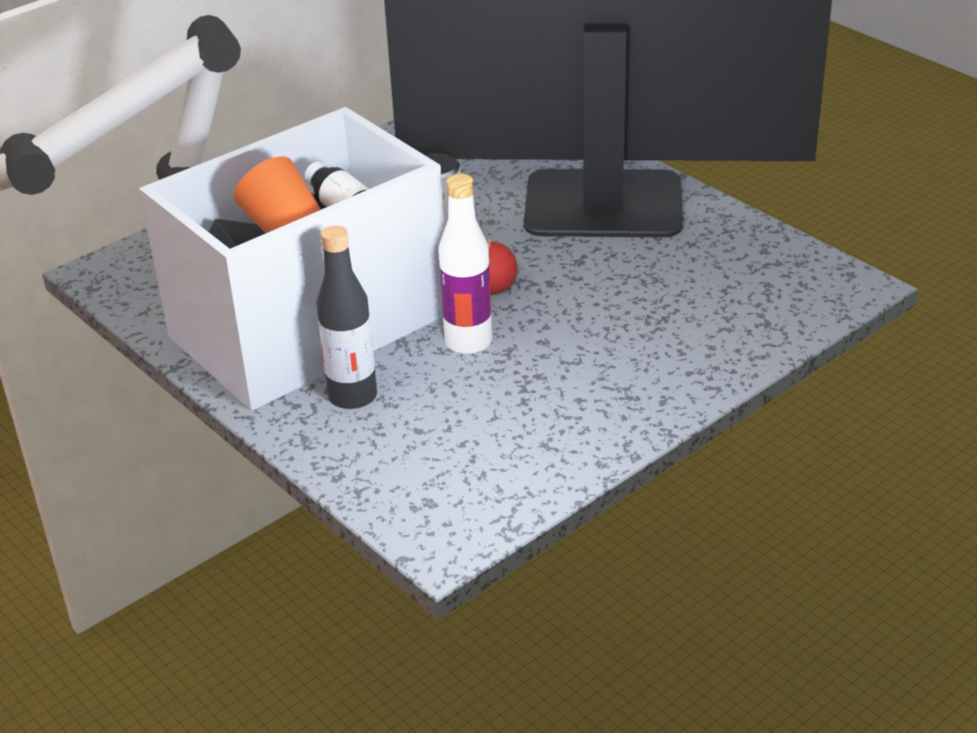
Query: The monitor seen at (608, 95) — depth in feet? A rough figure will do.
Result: 7 feet
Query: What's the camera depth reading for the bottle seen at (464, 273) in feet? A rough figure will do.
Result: 6 feet
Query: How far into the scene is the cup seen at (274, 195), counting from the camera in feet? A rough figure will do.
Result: 6 feet
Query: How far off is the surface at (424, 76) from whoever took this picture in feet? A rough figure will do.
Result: 7 feet
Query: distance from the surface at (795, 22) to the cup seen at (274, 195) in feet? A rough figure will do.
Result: 2 feet
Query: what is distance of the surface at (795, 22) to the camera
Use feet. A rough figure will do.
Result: 7 feet
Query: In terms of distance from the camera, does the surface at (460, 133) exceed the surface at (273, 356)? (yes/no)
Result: Yes
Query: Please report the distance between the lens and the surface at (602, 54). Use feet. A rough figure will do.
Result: 7 feet
